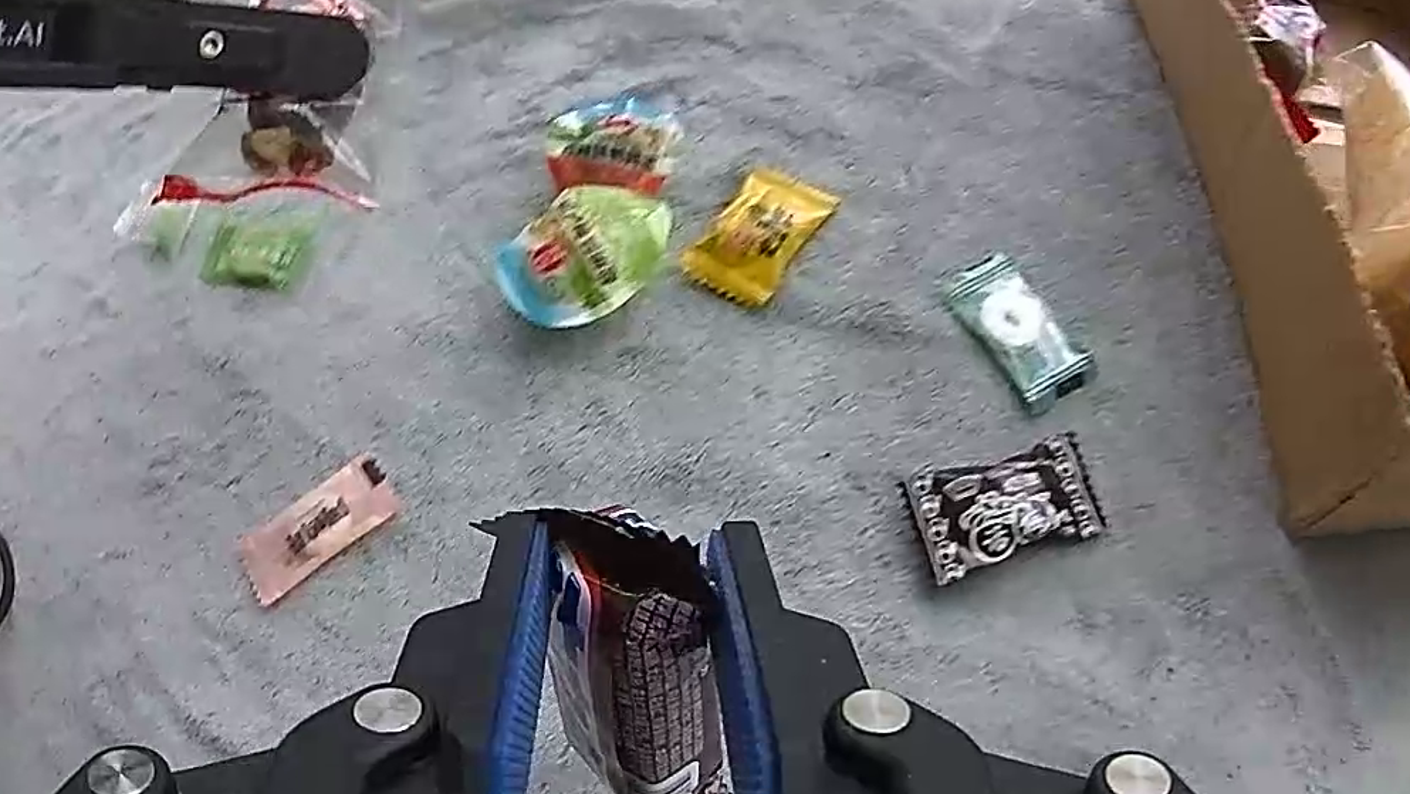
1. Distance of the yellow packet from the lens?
About 24.8 centimetres from the camera.
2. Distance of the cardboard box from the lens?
About 14.6 centimetres from the camera.
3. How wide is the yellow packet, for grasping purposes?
Probably around 2.5 centimetres.
